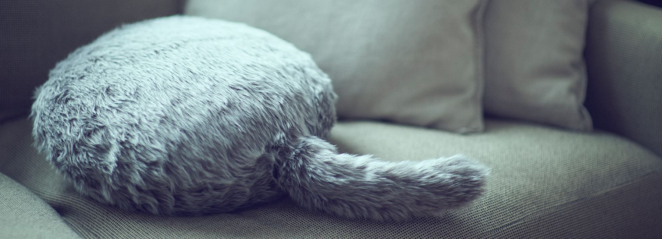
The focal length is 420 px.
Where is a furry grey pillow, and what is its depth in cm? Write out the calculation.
Pixel: (220, 128)
Endpoints: (38, 89), (481, 185)
Apparent size = √((481 − 38)² + (185 − 89)²) = 453 px
Actual size ≈ 49.9 cm
Depth = focal length × actual size ÷ apparent size = 420 × 49.9 ÷ 453 = 46.3 cm
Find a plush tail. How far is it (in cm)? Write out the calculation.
Pixel: (376, 182)
Endpoints: (277, 176), (481, 190)
Apparent size = √((481 − 277)² + (190 − 176)²) = 204 px
Actual size ≈ 22.0 cm
Depth = focal length × actual size ÷ apparent size = 420 × 22.0 ÷ 204 = 45.3 cm
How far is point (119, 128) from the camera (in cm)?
43.8
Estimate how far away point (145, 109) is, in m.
0.445
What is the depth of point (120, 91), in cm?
46.3
